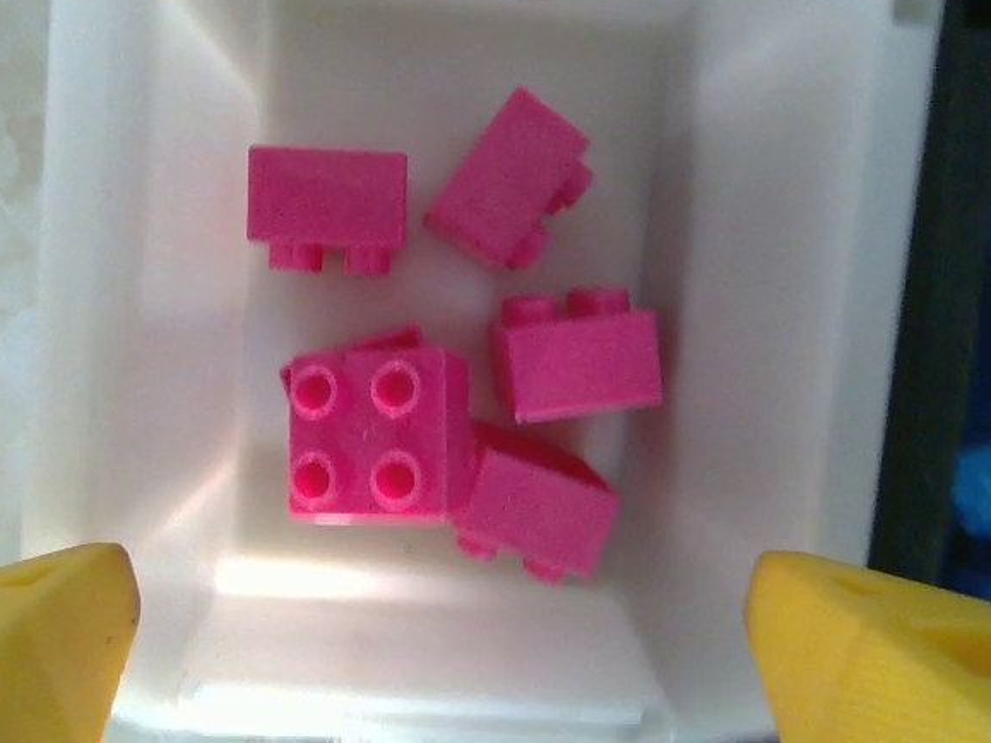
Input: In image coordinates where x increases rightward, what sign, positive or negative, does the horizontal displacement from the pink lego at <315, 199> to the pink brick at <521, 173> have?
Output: positive
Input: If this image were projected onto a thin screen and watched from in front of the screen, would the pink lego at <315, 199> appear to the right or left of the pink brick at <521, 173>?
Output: left
